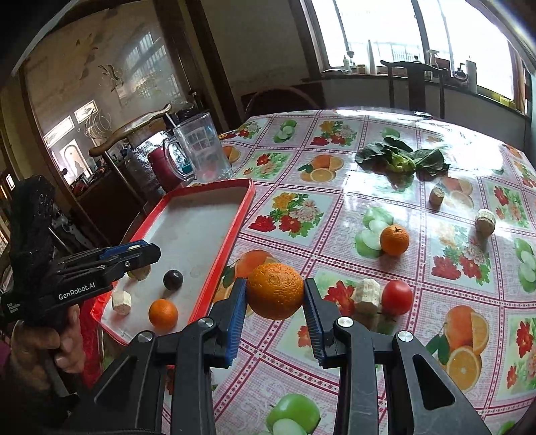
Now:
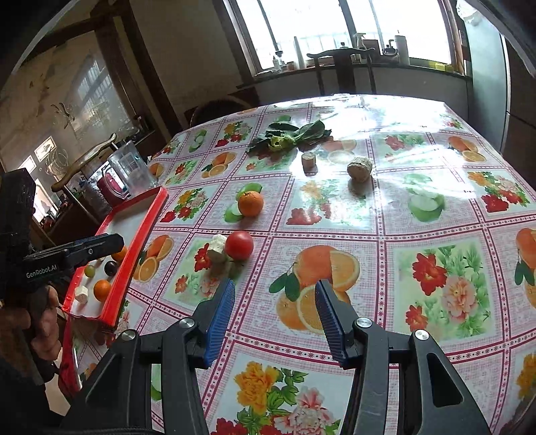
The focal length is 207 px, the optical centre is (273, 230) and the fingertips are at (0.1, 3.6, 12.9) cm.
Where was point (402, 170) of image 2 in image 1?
[511, 231]
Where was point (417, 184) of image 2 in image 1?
[523, 251]
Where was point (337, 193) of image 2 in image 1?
[468, 246]
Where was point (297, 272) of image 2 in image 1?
[447, 334]
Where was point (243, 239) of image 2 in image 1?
[403, 291]
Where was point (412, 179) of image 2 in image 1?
[520, 244]
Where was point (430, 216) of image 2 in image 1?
[530, 287]
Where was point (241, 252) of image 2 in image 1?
[400, 306]
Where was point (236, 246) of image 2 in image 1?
[396, 299]
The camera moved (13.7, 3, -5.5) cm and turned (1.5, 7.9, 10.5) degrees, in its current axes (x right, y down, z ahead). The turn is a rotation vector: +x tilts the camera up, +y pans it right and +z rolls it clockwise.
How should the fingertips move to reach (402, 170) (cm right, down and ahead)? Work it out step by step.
In image 1: (511, 231)
Lens distortion: too large to triangulate
Estimated depth: about 24.3 cm
Right of the camera: about 18.3 cm
Down from the camera: about -8.5 cm
Offset = (right, down, depth) - fingertips = (18.3, -8.5, 24.3) - (0.1, 3.6, 12.9) = (18.2, -12.1, 11.4) cm
If I closed now, would that point be between the fingertips? no
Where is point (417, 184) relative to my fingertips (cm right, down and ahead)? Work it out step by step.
In image 1: (523, 251)
Lens distortion: too large to triangulate
Estimated depth: about 21.3 cm
Right of the camera: about 18.4 cm
Down from the camera: about -5.9 cm
Offset = (right, down, depth) - fingertips = (18.4, -5.9, 21.3) - (0.1, 3.6, 12.9) = (18.3, -9.5, 8.4) cm
If I closed now, would that point be between the fingertips? no
